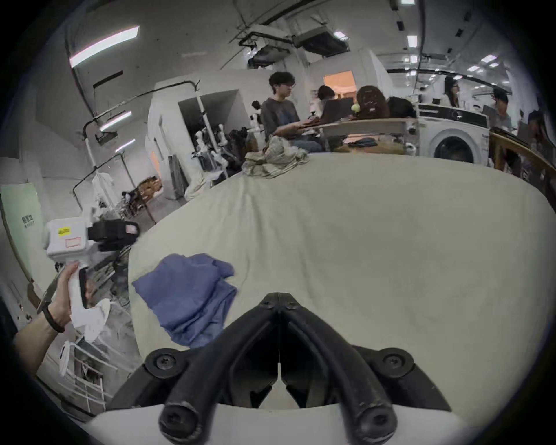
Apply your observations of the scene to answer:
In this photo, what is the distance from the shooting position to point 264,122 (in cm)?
140.3

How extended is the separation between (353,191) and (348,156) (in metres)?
0.460

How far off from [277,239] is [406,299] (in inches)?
10.35

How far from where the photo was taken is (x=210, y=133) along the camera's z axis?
45.89 inches

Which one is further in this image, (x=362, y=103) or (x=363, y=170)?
(x=362, y=103)

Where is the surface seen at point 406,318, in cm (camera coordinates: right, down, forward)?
(15.9, 12.0, 14.0)

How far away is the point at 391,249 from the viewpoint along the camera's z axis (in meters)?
0.235

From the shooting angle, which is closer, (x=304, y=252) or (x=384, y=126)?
(x=304, y=252)

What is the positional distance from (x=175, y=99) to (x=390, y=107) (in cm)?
436.7

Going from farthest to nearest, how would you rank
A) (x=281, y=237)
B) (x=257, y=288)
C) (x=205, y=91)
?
(x=205, y=91), (x=281, y=237), (x=257, y=288)

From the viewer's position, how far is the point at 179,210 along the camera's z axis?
0.741 m

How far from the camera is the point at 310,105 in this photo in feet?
15.619

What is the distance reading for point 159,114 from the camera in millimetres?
2813

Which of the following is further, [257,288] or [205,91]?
[205,91]

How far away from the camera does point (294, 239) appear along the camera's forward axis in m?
0.334

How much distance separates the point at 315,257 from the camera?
0.277m

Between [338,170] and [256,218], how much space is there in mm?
388

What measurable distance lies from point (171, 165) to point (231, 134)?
1.928 m

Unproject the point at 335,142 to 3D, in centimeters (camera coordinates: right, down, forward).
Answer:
(64.7, -90.7, 164.2)

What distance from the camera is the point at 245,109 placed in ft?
13.473

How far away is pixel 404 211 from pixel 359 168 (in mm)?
339

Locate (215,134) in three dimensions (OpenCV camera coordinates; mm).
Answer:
(-1153, -1625, 2613)

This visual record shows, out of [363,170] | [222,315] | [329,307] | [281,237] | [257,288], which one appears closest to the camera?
[329,307]
